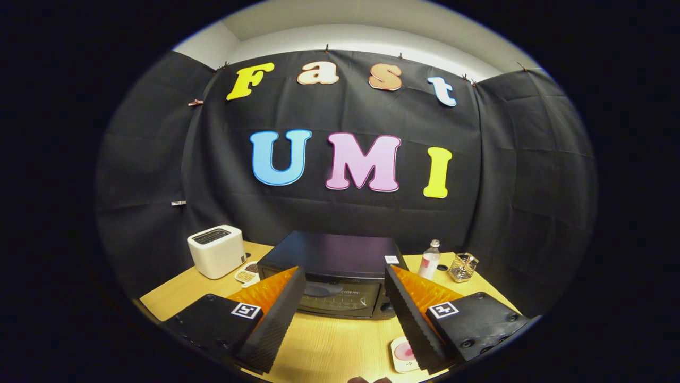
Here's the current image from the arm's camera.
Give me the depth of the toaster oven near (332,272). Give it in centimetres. 32.0 cm
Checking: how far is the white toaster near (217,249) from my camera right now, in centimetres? 43.4 cm
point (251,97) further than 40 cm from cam yep
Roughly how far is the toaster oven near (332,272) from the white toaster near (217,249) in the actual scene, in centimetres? 41.2 cm
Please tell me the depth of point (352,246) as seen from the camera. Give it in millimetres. 447 mm
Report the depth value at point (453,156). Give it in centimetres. 88.3 cm
